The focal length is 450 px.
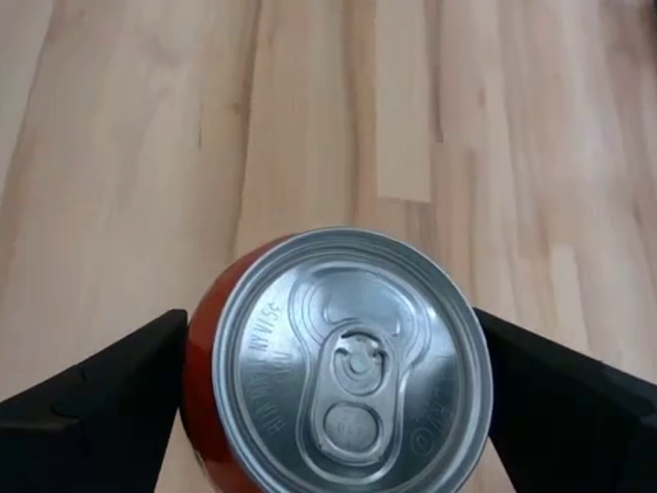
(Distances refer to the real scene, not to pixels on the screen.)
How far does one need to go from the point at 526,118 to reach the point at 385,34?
0.13 m

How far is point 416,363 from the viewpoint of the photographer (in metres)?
0.09

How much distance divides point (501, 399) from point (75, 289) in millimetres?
229

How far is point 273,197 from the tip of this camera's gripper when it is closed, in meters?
0.19

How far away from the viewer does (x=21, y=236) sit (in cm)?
23.6

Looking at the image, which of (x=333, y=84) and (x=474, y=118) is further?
(x=474, y=118)

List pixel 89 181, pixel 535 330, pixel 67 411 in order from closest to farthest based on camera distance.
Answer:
pixel 67 411 → pixel 89 181 → pixel 535 330

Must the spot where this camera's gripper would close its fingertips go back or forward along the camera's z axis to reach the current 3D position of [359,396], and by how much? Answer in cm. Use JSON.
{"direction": "back", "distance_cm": 2.9}

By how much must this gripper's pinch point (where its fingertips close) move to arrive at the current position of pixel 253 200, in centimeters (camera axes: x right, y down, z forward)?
(-4.9, -4.9, 17.6)

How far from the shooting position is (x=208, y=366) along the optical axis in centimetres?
7.8

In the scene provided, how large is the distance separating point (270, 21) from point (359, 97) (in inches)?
3.50

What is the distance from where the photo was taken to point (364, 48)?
35.0 cm

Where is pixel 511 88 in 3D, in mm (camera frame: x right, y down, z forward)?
(151, -132, 384)

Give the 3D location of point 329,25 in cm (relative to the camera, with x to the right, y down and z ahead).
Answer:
(0.0, -17.2, 34.6)

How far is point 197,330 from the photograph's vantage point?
0.280 ft

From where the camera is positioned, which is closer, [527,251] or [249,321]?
[249,321]

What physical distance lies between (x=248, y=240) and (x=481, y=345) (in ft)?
0.67

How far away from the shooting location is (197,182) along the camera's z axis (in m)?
0.28

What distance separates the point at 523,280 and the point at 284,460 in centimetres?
29.7

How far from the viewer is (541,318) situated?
1.070 ft

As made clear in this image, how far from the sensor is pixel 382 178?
32.0 centimetres

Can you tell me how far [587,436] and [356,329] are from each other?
0.04 metres

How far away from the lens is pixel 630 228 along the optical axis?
0.38 m

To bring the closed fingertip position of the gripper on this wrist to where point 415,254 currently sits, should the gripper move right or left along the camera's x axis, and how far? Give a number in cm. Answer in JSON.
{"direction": "right", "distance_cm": 1.8}

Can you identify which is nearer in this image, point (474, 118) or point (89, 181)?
point (89, 181)

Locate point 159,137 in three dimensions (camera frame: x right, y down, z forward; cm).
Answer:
(-11.0, -7.0, 27.8)

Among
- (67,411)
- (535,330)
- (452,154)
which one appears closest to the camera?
(67,411)
